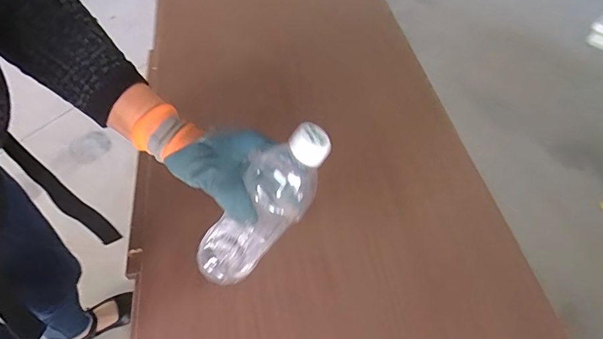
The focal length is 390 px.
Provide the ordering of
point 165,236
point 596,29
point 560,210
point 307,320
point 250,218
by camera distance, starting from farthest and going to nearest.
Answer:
point 560,210 > point 596,29 > point 165,236 > point 307,320 > point 250,218

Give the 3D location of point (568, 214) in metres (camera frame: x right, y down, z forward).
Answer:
(1.183, 0.200, 1.711)

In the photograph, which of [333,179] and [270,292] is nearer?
[270,292]

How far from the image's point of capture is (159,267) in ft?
1.943

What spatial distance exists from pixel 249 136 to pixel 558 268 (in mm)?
1896

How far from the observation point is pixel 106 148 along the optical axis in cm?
168.5

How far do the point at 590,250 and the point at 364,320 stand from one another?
5.281 feet

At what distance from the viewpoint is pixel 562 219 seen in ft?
5.680

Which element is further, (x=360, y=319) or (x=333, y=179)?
(x=333, y=179)

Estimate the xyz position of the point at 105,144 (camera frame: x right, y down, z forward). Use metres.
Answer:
(-0.824, -0.104, 1.681)

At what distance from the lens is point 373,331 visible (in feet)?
1.783

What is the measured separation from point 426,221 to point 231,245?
12.60 inches

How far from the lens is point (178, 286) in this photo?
22.49 inches

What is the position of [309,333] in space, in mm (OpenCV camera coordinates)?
(11, 224, 541)

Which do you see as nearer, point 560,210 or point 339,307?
point 339,307

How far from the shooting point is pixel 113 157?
1.693 m

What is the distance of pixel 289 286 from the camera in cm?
57.5

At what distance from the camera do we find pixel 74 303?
988 mm

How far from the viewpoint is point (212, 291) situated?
1.864 ft

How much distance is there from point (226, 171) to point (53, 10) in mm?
214

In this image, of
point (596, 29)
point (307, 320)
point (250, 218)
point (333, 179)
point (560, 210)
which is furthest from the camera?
point (560, 210)

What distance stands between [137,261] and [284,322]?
0.800 ft

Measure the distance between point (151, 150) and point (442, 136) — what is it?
673 millimetres
